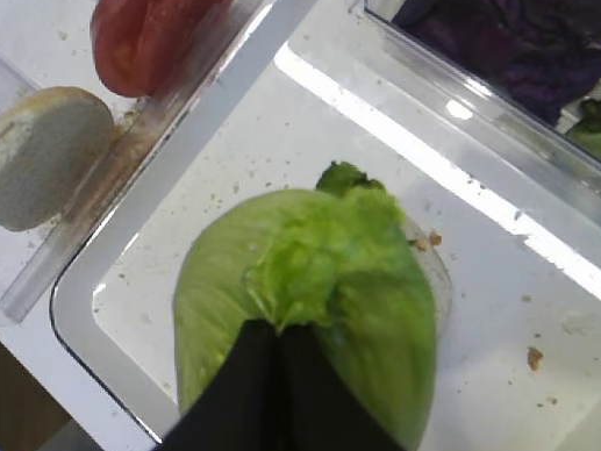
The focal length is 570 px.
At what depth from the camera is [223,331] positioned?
11.8cm

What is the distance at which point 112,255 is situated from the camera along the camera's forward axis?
0.325 meters

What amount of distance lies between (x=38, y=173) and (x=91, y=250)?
2.00 inches

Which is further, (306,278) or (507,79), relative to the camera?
(507,79)

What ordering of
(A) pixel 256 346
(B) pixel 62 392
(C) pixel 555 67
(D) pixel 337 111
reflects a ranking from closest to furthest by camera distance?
(A) pixel 256 346
(C) pixel 555 67
(D) pixel 337 111
(B) pixel 62 392

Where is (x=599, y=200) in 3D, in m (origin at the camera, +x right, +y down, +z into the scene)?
(0.143, -0.012, 0.279)

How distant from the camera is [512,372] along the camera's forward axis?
0.923 feet

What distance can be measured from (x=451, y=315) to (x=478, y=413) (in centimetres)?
4.8

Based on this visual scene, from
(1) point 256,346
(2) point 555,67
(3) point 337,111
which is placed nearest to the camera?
(1) point 256,346

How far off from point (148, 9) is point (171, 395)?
203 millimetres

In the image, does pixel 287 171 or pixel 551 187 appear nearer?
pixel 551 187

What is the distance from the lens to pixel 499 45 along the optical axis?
0.266m

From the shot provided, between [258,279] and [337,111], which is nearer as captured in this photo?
[258,279]

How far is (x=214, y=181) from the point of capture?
320 mm

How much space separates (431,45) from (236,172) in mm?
123

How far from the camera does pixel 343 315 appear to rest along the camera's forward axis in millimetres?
121

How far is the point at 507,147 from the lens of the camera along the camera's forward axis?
0.289 m

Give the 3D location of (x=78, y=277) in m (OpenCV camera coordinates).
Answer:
(-0.125, 0.029, 0.317)

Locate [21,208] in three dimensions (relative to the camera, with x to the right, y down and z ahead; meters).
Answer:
(-0.147, -0.009, 0.295)

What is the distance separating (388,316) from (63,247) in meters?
0.265

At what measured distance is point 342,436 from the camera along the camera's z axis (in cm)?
7.7

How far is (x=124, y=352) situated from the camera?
1.061 ft

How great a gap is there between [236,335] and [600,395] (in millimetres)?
225
